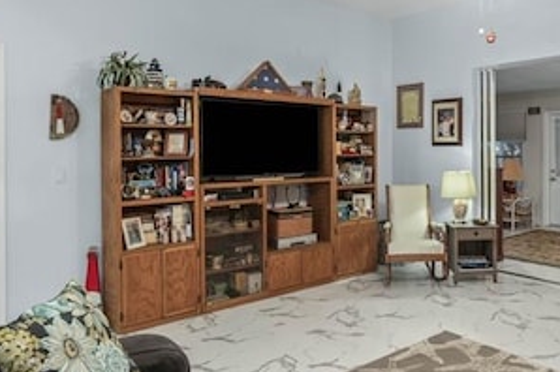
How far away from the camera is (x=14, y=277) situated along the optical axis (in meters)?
4.01

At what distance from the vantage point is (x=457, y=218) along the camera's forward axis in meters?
4.97

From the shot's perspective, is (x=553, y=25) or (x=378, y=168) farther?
(x=378, y=168)

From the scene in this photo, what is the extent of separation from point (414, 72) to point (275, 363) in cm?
355

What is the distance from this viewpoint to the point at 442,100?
5.11 m

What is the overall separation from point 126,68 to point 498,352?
10.9 ft

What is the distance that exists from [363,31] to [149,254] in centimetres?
324

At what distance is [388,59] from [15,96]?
360cm

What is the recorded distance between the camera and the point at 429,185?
17.4ft

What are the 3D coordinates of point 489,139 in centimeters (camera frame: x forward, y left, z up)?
(490, -220, 48)

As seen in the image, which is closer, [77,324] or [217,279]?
[77,324]

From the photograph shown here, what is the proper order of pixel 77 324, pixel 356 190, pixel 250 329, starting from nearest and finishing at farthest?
pixel 77 324, pixel 250 329, pixel 356 190

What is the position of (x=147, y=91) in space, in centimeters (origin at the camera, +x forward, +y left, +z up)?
(406, 93, 72)

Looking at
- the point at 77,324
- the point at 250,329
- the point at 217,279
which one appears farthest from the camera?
the point at 217,279

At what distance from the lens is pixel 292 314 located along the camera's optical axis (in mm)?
4169

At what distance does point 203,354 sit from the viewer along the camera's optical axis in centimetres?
351

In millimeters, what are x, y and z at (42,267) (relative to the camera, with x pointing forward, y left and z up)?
(4098, 1605, -564)

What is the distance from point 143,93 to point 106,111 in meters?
0.32

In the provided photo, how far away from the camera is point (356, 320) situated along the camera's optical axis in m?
3.90

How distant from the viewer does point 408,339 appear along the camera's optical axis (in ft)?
11.2

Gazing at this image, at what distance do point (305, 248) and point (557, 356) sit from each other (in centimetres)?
248

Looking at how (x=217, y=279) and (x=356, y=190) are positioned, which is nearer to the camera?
(x=217, y=279)

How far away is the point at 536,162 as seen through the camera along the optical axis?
8.20 meters
